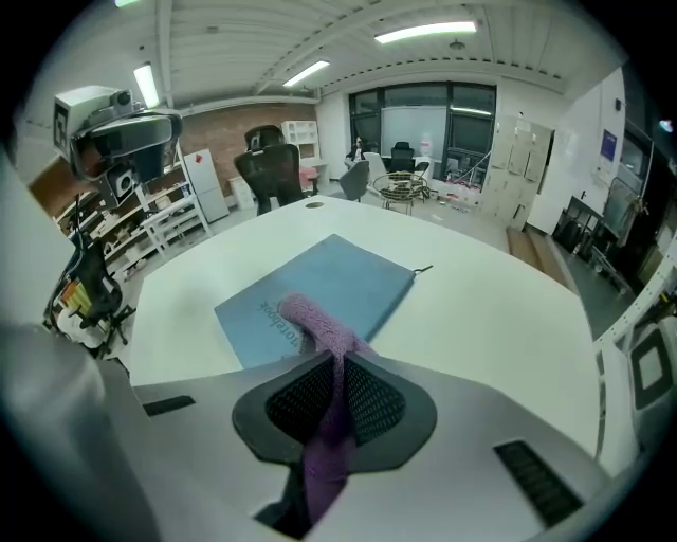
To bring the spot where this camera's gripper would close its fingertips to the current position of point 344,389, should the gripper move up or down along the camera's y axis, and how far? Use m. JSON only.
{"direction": "down", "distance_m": 0.026}

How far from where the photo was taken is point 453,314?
15.8cm

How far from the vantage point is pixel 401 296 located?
0.580 ft

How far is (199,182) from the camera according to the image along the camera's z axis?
2.311 meters

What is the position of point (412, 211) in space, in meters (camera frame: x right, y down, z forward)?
(1.249, -1.079, 2.483)

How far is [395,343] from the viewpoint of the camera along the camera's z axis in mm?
142

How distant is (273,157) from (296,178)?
238 millimetres

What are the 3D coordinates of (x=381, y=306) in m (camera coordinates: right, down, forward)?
(0.045, 0.033, 0.162)

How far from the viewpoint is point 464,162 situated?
2.305 metres

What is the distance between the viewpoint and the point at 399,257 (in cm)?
24.1

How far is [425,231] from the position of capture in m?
0.302

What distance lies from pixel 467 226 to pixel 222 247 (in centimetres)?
290.1

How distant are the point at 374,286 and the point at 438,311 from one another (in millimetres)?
80

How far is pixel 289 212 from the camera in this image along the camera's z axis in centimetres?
43.6

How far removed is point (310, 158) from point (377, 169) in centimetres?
365.8

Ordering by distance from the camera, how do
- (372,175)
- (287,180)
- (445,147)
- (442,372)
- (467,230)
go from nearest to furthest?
(442,372)
(287,180)
(372,175)
(467,230)
(445,147)

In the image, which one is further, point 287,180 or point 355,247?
point 287,180

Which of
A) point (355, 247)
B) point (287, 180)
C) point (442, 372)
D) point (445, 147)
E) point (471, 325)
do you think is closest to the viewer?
point (442, 372)

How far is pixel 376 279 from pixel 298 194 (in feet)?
4.207

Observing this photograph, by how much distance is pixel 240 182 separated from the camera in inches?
115.94

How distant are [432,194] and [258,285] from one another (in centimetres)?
386.2

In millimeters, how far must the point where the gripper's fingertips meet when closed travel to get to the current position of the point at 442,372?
106

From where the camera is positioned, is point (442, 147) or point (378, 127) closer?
point (442, 147)

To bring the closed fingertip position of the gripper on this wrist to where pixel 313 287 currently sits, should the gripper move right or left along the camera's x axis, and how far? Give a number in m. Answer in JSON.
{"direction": "left", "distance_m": 0.022}

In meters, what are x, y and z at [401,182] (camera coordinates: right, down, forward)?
(0.704, -1.031, 1.585)

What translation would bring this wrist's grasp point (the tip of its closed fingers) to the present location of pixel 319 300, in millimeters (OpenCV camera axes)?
(-13, -25, 66)

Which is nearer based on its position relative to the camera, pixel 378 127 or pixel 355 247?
pixel 355 247
